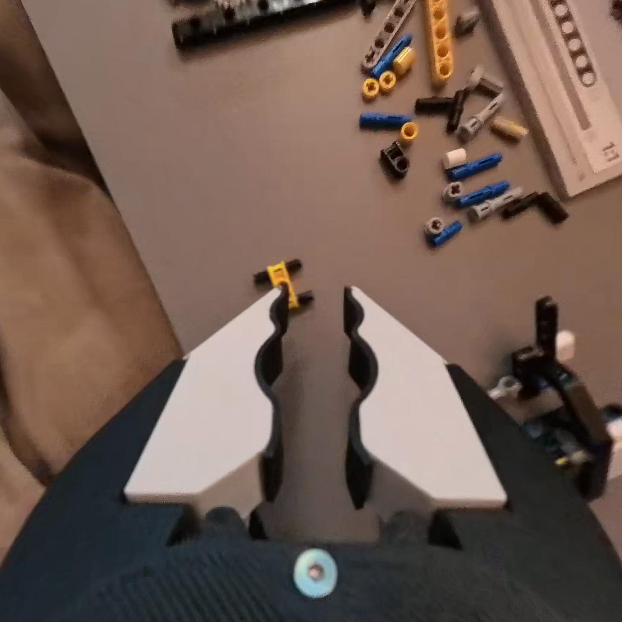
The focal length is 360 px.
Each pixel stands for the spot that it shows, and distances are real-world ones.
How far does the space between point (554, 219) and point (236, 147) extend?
15.4 centimetres

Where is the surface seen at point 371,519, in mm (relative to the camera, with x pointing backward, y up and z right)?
(-180, -106, 31)

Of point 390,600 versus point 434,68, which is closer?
point 390,600

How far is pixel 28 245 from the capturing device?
21.3 centimetres

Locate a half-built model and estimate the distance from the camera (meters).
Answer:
[565, 404], 0.149 meters

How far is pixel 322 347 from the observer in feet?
0.587

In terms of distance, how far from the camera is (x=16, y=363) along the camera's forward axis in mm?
209

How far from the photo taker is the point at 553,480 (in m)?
0.064

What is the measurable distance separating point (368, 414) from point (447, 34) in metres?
0.176

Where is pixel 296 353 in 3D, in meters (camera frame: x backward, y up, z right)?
(-0.180, -0.021, -0.007)

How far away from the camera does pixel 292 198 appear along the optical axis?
178 mm

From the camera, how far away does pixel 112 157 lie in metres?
0.180

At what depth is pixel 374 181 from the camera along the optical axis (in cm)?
17.6

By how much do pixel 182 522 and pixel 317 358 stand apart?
123 mm

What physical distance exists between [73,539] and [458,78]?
0.214 meters

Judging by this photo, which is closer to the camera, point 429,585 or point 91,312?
point 429,585

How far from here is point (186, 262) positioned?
181 millimetres

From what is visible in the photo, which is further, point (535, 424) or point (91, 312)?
point (91, 312)
